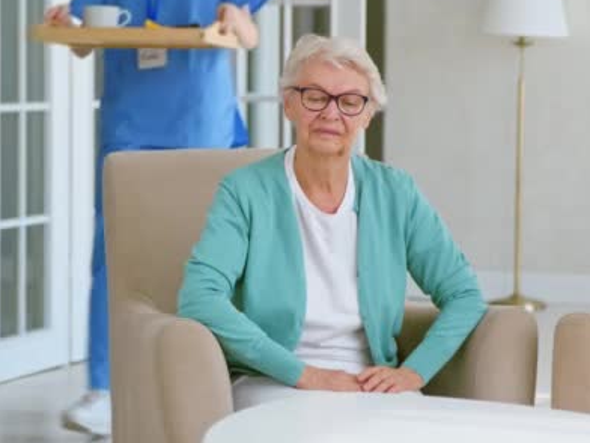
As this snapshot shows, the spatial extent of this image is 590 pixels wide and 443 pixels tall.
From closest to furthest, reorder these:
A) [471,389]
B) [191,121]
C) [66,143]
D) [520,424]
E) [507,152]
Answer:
[520,424] < [471,389] < [191,121] < [66,143] < [507,152]

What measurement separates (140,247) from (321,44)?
0.57 m

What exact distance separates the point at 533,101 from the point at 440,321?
643cm

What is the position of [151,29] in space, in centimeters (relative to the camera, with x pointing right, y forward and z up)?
(-36, 559, 47)

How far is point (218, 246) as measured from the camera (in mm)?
3783

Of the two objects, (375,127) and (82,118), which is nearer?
(82,118)

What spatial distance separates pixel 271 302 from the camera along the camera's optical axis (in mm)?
3835

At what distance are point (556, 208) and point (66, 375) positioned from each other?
3460 millimetres

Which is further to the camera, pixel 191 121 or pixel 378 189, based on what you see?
pixel 191 121

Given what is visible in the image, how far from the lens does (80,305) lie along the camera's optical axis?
311 inches

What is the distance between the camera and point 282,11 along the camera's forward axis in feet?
25.9

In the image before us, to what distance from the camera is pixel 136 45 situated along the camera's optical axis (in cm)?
569

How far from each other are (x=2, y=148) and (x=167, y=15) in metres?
1.69

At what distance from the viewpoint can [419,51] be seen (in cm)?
1042

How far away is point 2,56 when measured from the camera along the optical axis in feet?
24.0

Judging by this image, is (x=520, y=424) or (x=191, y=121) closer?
(x=520, y=424)

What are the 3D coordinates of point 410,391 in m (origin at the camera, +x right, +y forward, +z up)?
(0.19, 3.76, -0.28)

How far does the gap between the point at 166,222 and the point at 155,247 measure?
0.18ft

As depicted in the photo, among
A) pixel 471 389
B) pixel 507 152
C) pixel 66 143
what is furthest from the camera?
pixel 507 152

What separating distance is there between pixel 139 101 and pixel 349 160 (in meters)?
1.91

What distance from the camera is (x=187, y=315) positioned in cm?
374

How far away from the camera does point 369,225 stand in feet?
12.9

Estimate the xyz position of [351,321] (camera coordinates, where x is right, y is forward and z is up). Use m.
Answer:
(0.10, 3.90, -0.17)
